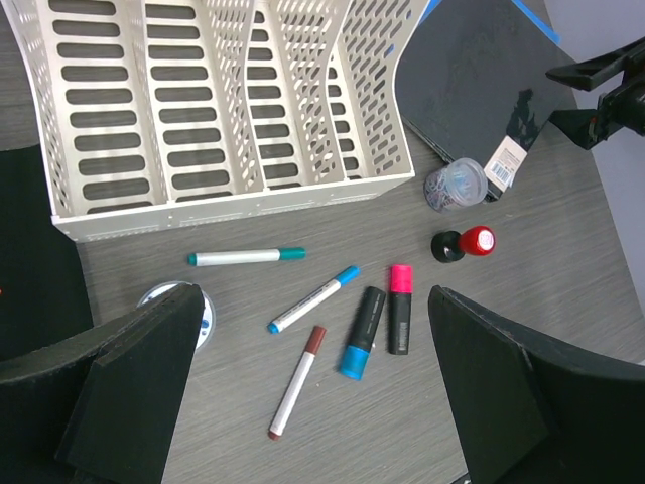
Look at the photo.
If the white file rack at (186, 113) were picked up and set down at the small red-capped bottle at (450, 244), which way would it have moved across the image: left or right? right
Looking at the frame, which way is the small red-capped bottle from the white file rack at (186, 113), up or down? down
